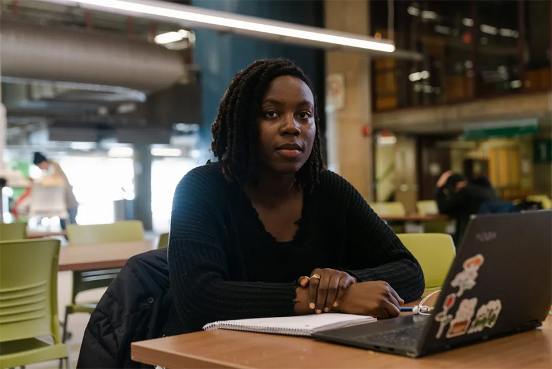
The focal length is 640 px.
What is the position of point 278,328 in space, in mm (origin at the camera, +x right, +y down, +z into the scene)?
(4, 259, 1152)

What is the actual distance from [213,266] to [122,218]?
16.2m

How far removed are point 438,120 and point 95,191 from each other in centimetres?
1038

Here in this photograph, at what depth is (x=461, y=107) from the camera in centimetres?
1235

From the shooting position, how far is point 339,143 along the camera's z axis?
13203 mm

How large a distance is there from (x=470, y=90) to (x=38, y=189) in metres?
8.26

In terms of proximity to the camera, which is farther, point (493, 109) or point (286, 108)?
point (493, 109)

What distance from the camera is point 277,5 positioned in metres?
10.3

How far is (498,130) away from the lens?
12.5m

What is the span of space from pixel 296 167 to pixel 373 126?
41.1 ft

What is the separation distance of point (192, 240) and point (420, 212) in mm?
8174

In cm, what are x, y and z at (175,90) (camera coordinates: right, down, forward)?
(-221, -206, 1401)

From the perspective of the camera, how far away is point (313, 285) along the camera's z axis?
1303 millimetres

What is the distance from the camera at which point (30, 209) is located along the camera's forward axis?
8.02 m

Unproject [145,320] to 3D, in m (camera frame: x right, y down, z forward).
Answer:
(-0.30, 0.31, 1.45)

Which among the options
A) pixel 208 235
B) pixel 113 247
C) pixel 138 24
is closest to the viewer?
pixel 208 235

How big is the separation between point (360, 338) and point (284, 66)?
2.60ft

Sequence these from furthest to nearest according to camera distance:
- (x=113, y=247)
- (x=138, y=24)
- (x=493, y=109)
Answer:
(x=138, y=24) → (x=493, y=109) → (x=113, y=247)

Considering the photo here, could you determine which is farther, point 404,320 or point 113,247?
point 113,247

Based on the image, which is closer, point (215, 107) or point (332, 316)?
point (332, 316)

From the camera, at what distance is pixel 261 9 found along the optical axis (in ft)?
33.5

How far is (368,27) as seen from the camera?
1341cm

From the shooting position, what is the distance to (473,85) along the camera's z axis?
12211 mm
